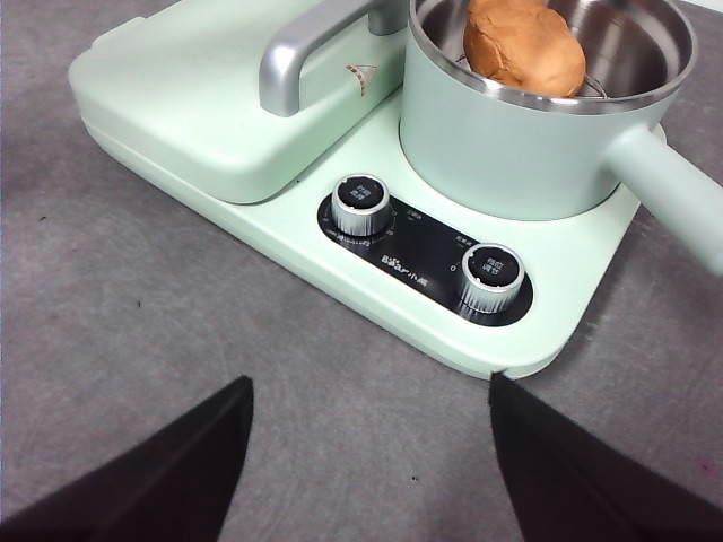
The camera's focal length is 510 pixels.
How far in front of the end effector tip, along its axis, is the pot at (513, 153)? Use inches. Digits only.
7

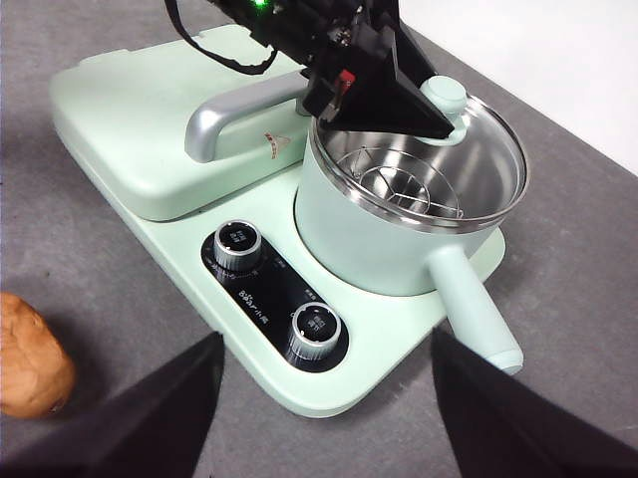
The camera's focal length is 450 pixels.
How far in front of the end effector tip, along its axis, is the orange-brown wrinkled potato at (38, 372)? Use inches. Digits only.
5

